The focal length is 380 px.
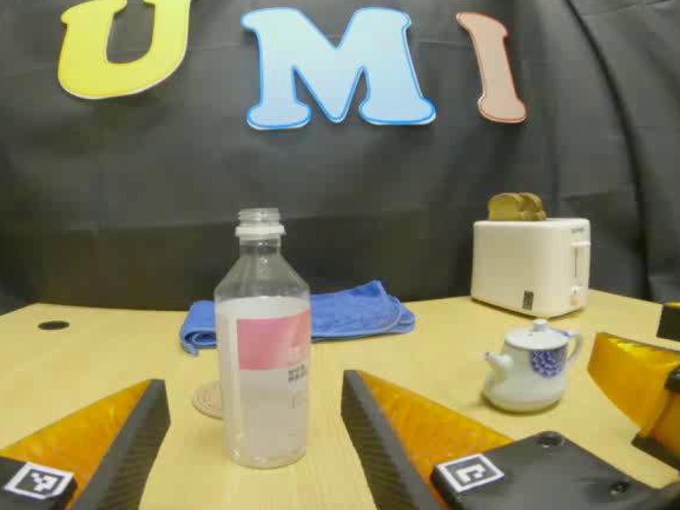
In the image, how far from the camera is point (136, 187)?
1.993 feet

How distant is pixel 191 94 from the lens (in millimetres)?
609

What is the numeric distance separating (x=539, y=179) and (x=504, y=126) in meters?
0.166

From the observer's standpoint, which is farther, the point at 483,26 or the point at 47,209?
the point at 483,26

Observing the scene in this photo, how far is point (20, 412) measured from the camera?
241 millimetres

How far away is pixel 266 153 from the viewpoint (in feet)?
2.125

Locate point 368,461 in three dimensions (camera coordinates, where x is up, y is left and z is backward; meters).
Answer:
(-0.082, -0.015, -0.115)

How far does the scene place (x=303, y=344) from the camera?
0.770ft

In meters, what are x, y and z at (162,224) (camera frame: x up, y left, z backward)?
(0.060, 0.322, -0.627)

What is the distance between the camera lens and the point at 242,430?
0.237 m

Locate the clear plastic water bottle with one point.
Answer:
(262, 340)

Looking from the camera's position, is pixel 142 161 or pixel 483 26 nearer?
pixel 142 161

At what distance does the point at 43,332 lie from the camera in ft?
1.558

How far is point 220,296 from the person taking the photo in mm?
229

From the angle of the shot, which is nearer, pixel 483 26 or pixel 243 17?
pixel 243 17

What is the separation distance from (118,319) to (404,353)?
1.635ft

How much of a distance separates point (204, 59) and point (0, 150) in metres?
0.500

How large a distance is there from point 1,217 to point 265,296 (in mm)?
722
